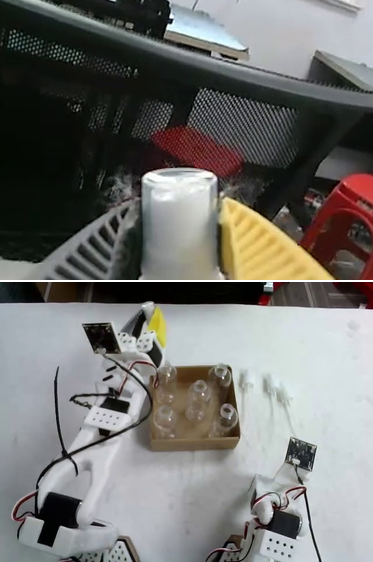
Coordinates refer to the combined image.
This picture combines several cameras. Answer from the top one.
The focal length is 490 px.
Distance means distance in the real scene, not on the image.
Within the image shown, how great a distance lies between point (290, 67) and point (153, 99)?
195.1 centimetres

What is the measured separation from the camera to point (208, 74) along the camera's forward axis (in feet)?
1.301

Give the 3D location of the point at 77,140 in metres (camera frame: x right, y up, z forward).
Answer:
(-0.113, 0.000, 0.504)

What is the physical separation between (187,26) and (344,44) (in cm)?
101.8

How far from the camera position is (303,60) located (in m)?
2.300

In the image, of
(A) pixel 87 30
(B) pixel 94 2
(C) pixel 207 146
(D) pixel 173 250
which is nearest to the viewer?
(D) pixel 173 250

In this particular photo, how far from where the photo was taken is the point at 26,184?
1.821 feet

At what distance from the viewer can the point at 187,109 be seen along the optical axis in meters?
0.456

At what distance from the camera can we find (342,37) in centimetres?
230.8

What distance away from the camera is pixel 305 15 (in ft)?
7.238

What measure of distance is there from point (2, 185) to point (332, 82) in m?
2.029

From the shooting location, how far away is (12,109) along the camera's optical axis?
480mm

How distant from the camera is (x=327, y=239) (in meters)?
1.825

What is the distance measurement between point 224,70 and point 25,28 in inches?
6.35

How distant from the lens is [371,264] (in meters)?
1.676

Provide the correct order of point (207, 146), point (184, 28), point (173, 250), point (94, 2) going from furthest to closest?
1. point (184, 28)
2. point (94, 2)
3. point (207, 146)
4. point (173, 250)

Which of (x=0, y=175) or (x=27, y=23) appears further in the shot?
(x=0, y=175)

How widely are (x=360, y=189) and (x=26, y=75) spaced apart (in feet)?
4.887

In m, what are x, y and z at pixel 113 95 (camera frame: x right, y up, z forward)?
(-0.067, 0.041, 0.446)

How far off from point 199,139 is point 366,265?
4.654ft

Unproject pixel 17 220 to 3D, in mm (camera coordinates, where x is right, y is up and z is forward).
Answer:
(-194, -92, 573)

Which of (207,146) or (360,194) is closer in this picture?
(207,146)
